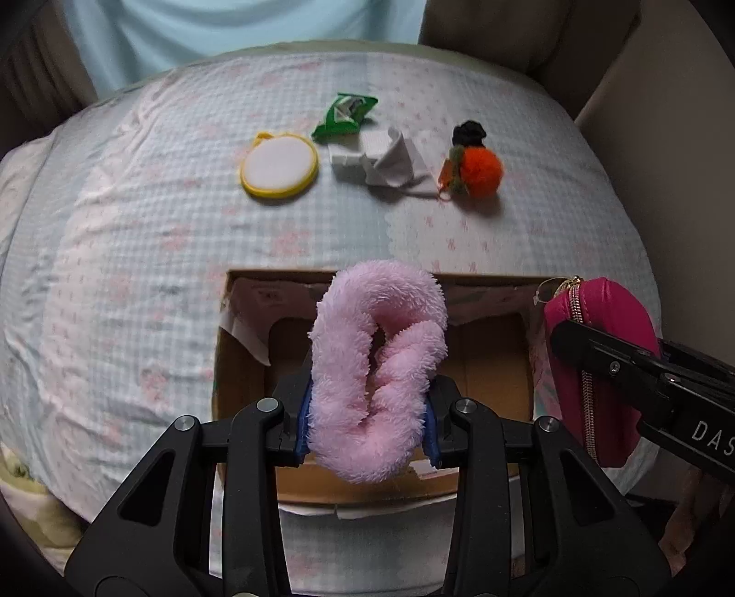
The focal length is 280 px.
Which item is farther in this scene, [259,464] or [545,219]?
[545,219]

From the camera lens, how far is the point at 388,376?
8.3cm

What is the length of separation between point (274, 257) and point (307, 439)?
10.57 inches

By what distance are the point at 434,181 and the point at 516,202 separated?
133 mm

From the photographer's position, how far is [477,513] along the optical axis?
0.135ft

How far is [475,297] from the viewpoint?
240 mm

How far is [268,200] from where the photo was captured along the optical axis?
1.107ft

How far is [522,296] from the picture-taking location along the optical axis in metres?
0.26

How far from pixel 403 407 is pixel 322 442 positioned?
2.5 centimetres

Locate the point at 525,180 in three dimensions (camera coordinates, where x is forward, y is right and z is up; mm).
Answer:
(394, 257, 166)

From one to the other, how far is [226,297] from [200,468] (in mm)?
160

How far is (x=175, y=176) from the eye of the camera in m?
0.34

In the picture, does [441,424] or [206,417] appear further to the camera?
[206,417]

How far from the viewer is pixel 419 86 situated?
0.45m

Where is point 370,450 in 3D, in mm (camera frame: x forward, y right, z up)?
(70, 1, -47)

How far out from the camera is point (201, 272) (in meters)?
0.30

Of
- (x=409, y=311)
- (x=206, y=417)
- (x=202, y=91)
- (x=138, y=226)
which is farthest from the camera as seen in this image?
(x=202, y=91)

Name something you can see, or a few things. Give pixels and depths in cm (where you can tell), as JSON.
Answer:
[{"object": "bed", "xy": [138, 276], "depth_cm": 28.5}, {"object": "pink fluffy band", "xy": [377, 368]}, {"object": "orange pompom", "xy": [478, 172], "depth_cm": 32.6}, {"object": "white cloth", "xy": [391, 161], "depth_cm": 33.6}, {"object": "green packet", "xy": [345, 115], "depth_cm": 35.9}, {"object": "open cardboard box", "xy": [487, 368], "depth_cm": 28.4}]
